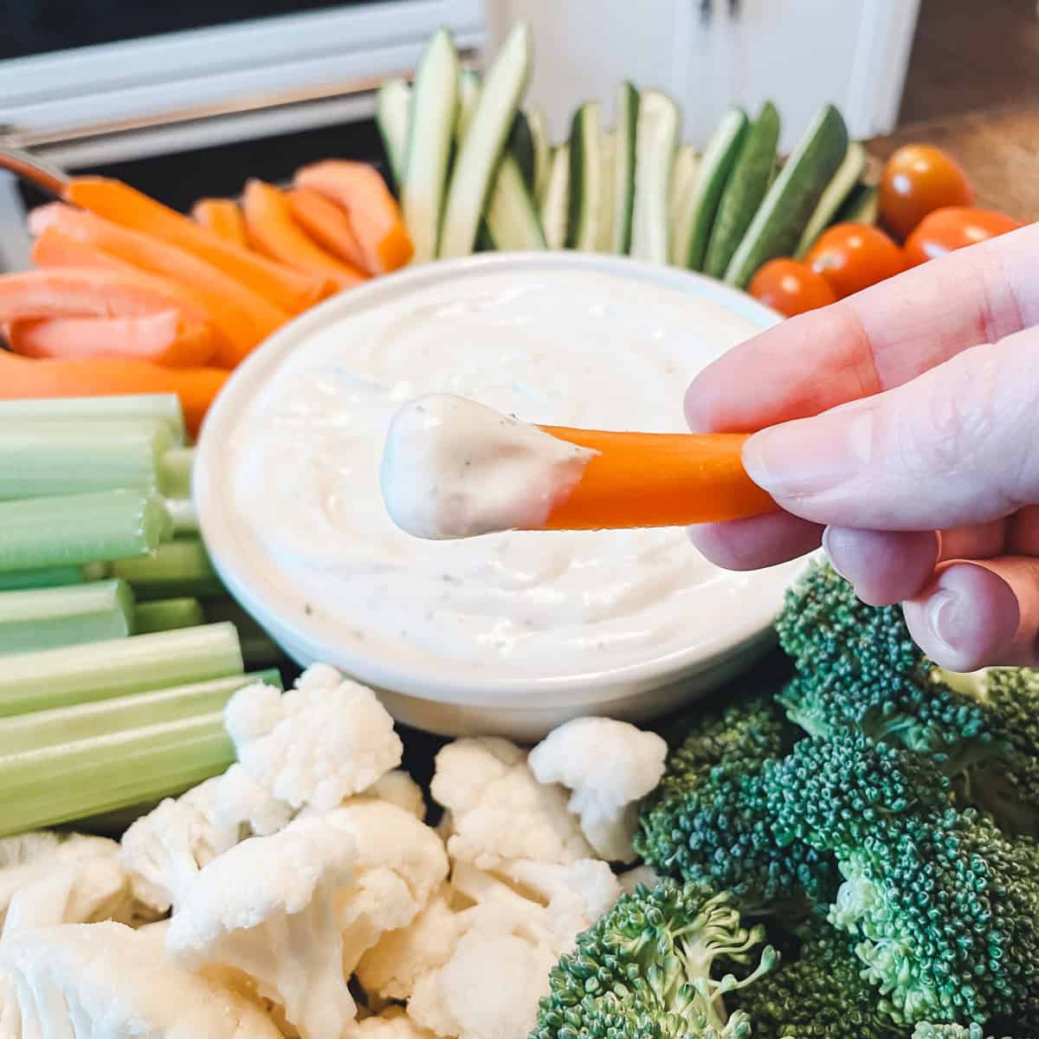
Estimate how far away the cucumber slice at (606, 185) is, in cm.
47.5
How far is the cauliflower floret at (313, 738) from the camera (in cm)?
29.5
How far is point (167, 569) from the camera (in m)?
0.341
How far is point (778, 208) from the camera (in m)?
0.444
